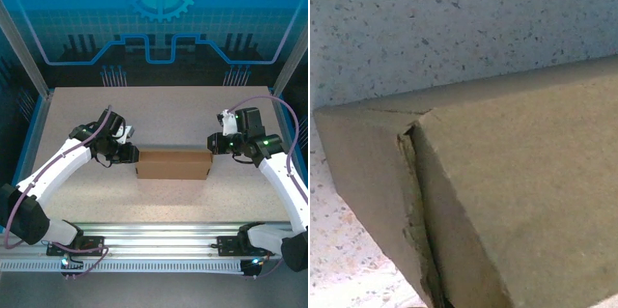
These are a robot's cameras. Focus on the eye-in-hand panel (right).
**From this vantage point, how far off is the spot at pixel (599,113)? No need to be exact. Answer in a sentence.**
The camera is 0.10 meters from the spot at pixel (599,113).

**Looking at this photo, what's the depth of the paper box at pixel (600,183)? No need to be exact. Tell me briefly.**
Maybe 0.09 meters.

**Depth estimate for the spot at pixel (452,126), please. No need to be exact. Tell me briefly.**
Somewhere near 0.09 meters.

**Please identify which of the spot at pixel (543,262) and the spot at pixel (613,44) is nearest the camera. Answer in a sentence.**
I'd say the spot at pixel (543,262).

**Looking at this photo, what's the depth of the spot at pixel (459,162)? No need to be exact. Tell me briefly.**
0.08 meters, roughly.

